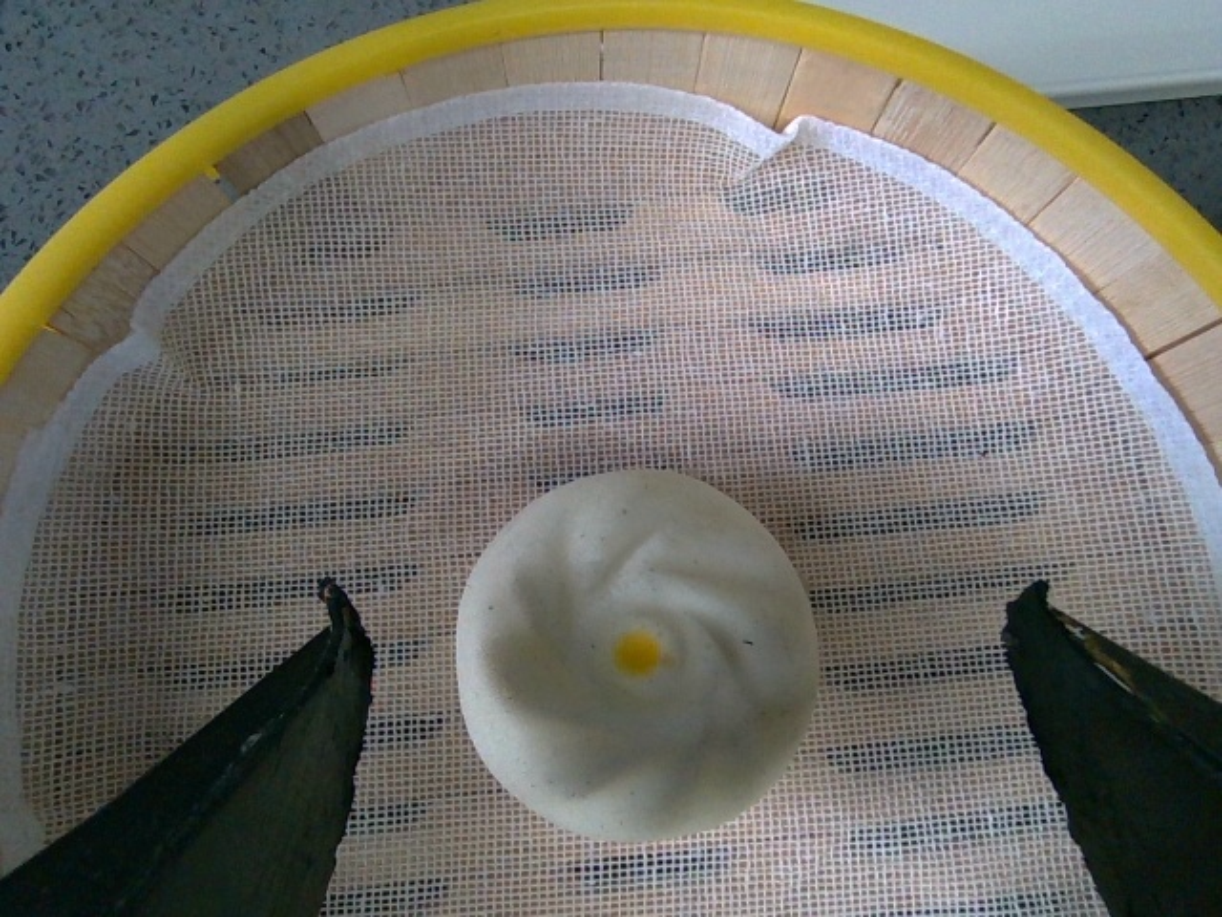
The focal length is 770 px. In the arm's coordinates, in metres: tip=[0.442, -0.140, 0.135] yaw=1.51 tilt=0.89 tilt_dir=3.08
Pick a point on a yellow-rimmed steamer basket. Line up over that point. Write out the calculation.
Yellow-rimmed steamer basket: at (499, 253)
Going straight down, the gripper lands at: (676, 630)
Gap right in the image ≈ -0.032 m
Gap up in the image ≈ 0.076 m
Image right, in the arm's axes = (cos(yaw), sin(yaw)) = (cos(1.51), sin(1.51)) = (0.061, 0.998)
Image up, in the arm's axes = (-sin(yaw), cos(yaw)) = (-0.998, 0.061)
Move = gap right × image right + gap up × image up = -0.032 × (0.061, 0.998) + 0.076 × (-0.998, 0.061) = (-0.078, -0.027) m
Target = tip + move = (0.442, -0.140) + (-0.078, -0.027) = (0.364, -0.167) m
Distance to move = √((-0.078)² + (-0.027)²) = 0.083 m
Already lined up (within 0.02 m)? 0.083 ≥ 0.02, so no
